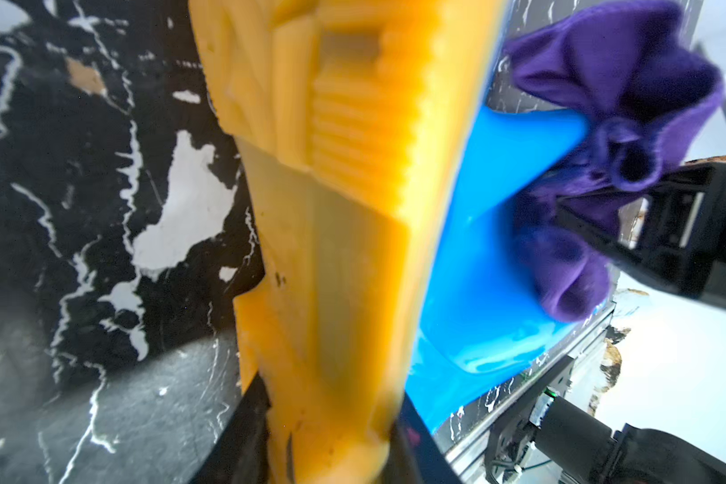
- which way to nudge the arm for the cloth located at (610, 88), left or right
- Right
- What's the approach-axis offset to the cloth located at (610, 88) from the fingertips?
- 7.7 centimetres
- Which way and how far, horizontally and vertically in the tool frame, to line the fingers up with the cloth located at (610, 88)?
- 12.6 centimetres to the right, 7.4 centimetres up
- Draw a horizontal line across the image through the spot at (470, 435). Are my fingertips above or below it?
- Above
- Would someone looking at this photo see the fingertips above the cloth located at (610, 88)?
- No
